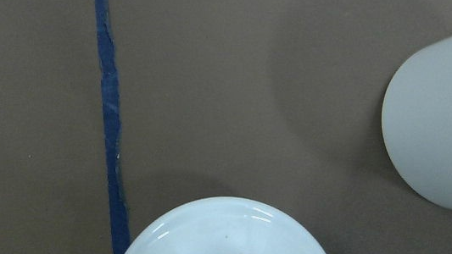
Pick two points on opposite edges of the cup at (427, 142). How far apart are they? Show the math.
Real span ≈ 8.5 cm
Opposite edges: (427, 46), (427, 200)
Span in the image = 200 − 46 = 154 px
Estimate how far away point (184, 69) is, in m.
0.222
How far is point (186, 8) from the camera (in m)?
0.225
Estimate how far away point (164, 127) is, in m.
0.218
